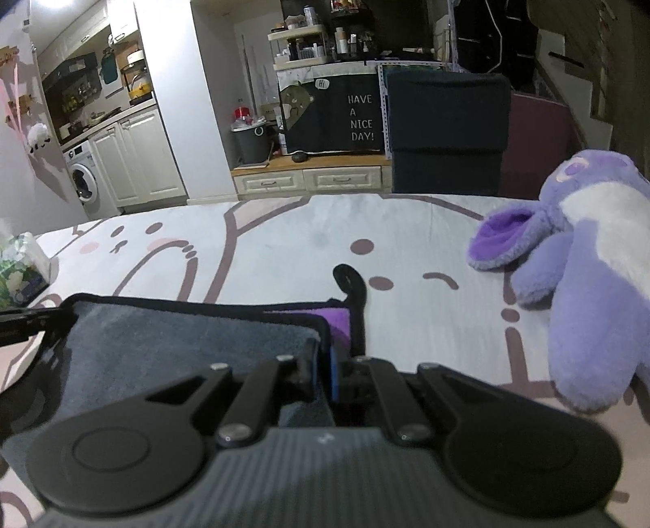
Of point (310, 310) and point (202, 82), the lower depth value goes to point (310, 310).
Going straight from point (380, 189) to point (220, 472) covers 1.9 m.
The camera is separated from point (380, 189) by 1.8 m.
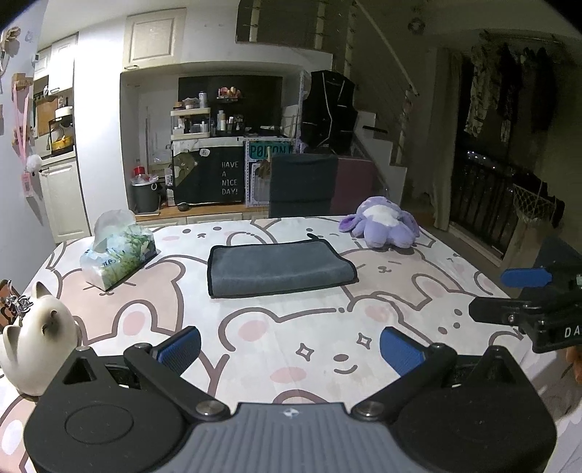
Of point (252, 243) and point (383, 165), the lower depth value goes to point (252, 243).
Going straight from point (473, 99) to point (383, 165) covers 1.1 m.
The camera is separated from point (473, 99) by 1.5 m.
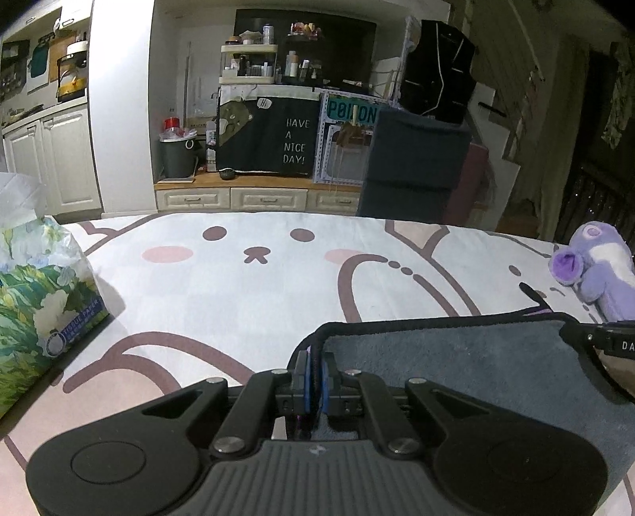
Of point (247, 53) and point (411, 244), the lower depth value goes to point (411, 244).
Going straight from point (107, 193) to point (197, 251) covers 1.9 m.
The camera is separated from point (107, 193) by 1.6 m.
